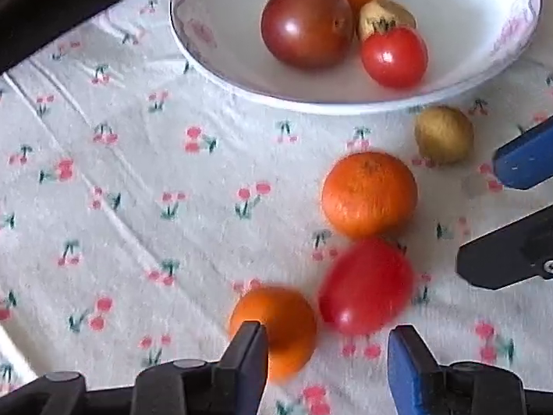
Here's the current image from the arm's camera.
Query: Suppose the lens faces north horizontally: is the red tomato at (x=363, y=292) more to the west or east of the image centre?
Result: East.
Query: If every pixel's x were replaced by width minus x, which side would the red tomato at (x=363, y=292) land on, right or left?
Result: Left.
